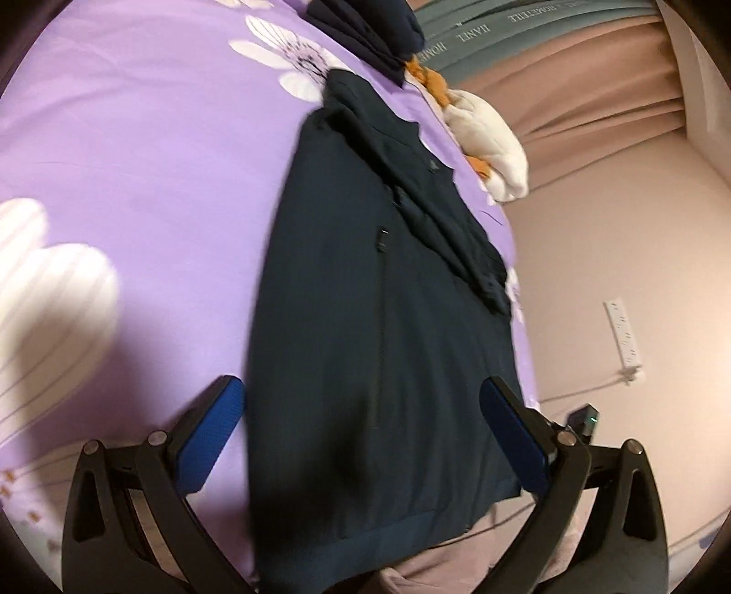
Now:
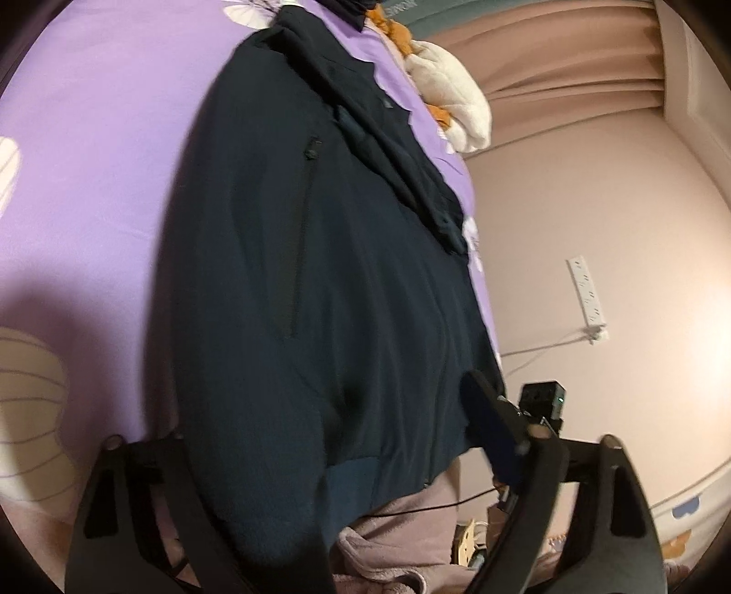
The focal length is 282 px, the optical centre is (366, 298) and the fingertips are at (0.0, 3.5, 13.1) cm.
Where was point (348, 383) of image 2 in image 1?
[417, 454]
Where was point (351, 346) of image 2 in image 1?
[420, 426]
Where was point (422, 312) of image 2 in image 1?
[475, 385]
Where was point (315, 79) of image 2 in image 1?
[374, 160]
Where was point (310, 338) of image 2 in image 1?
[392, 426]
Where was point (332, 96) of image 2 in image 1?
[391, 178]
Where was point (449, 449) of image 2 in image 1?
[489, 498]
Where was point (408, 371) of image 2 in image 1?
[462, 438]
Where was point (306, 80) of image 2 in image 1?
[366, 161]
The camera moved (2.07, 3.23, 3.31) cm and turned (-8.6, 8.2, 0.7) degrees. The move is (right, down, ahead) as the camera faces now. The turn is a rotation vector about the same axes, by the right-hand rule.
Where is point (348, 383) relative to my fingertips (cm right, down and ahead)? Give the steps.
In image 1: (417, 454)
Lens distortion: too large to triangulate
Depth by eye: about 15.2 cm
Right of the camera = (x - centre x) * depth / focal length = (348 - 366) * 15.2 / 282 = -1.0 cm
Down from the camera = (y - centre y) * depth / focal length = (383 - 298) * 15.2 / 282 = 4.6 cm
Offset = (right, down, depth) - fingertips = (-1.0, 4.6, 15.2) - (0.0, 3.5, 13.1) = (-1.0, 1.1, 2.1) cm
Would closing now pinch that exact spot? no
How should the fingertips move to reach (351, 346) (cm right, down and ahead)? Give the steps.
In image 1: (420, 426)
Lens distortion: too large to triangulate
Depth by eye: about 16.4 cm
Right of the camera = (x - centre x) * depth / focal length = (351 - 366) * 16.4 / 282 = -0.9 cm
Down from the camera = (y - centre y) * depth / focal length = (346 - 298) * 16.4 / 282 = 2.8 cm
Offset = (right, down, depth) - fingertips = (-0.9, 2.8, 16.4) - (0.0, 3.5, 13.1) = (-0.9, -0.7, 3.3) cm
Would closing now pinch that exact spot? no
